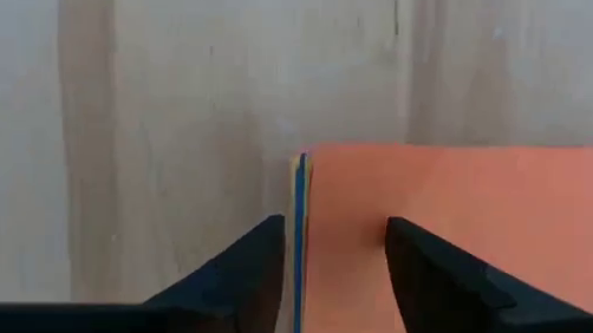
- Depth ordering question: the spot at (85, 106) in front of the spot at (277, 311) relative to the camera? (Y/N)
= N
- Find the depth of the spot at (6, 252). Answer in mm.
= 125
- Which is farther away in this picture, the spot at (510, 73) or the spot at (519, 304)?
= spot at (510, 73)
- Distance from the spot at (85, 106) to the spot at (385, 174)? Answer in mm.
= 99
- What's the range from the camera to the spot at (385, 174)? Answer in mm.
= 119
